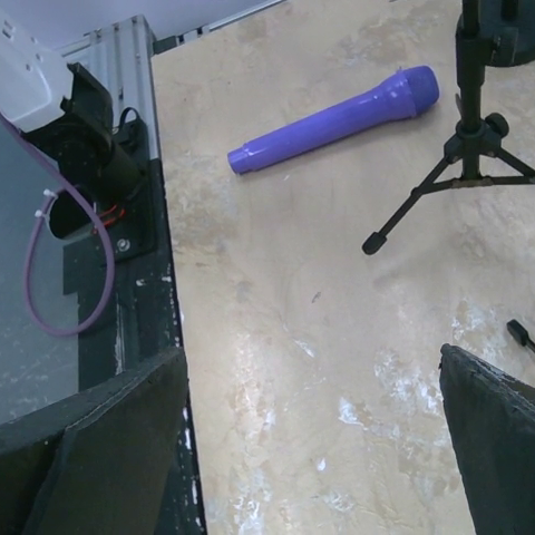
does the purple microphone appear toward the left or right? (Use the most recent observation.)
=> right
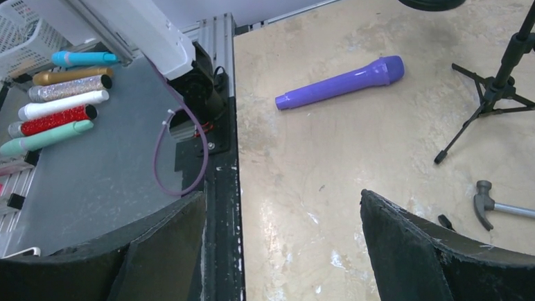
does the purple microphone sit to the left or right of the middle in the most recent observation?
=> right
